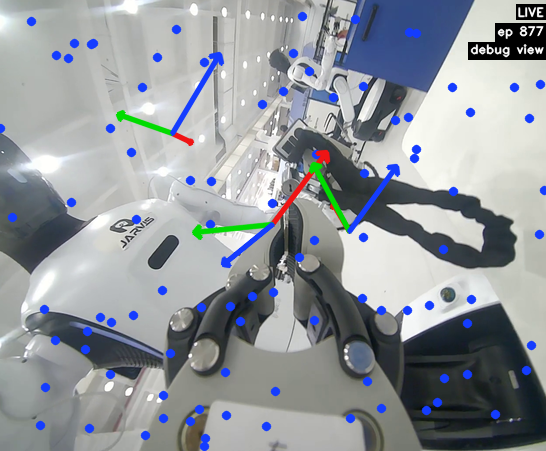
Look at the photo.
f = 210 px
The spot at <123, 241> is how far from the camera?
0.340 m
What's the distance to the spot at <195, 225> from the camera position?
0.459 m
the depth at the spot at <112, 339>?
0.308 m
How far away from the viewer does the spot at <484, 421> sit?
0.476 m
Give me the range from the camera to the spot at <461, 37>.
0.445 m
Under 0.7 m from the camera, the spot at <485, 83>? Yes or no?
Yes
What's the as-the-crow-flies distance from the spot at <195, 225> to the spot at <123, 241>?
0.144 m
